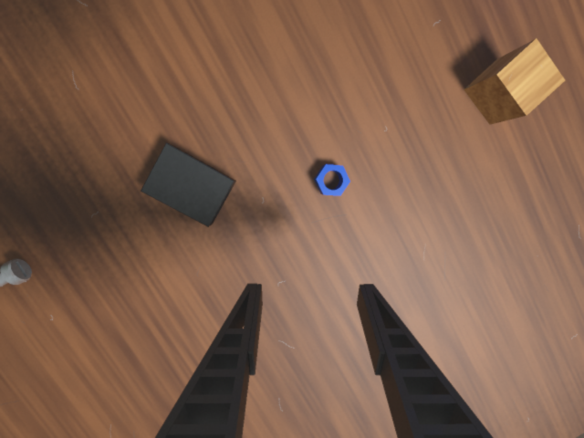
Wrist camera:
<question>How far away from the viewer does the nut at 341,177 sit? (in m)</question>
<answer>About 0.202 m</answer>
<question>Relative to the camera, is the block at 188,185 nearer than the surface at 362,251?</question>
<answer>Yes</answer>
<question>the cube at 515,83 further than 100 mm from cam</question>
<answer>Yes</answer>
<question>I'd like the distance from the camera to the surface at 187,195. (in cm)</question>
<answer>About 18.6 cm</answer>
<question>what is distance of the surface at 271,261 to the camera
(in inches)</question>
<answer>About 8.4 in</answer>
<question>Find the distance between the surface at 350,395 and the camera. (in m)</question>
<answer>About 0.230 m</answer>
